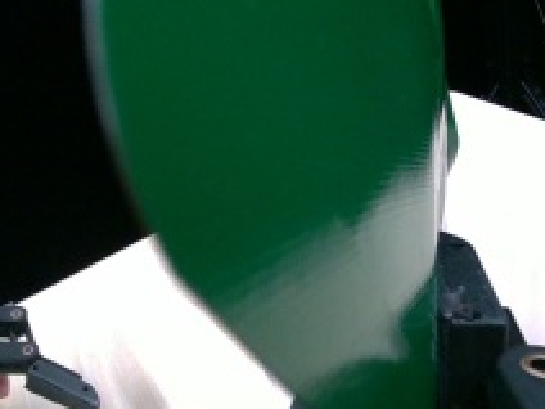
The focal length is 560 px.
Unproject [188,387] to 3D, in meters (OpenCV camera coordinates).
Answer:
(-0.053, 0.119, 0.369)

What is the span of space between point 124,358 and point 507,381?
38.0cm

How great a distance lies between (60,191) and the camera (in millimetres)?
998

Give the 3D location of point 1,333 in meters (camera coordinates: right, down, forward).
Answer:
(-0.142, 0.069, 0.318)

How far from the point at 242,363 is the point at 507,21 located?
1284mm

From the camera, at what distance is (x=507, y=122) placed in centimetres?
53.1

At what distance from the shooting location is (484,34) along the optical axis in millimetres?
1415

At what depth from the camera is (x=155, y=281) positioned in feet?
1.565

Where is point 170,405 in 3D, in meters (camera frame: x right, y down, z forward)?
(-0.063, 0.127, 0.360)

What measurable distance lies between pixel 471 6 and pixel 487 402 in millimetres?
1513

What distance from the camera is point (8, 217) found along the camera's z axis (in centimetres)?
97.3

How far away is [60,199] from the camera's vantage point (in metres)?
1.002

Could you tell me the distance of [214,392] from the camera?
14.10 inches

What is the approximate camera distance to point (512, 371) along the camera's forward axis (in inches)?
2.58

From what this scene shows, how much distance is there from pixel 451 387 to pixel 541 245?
0.348m

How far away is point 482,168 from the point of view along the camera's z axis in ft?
1.574
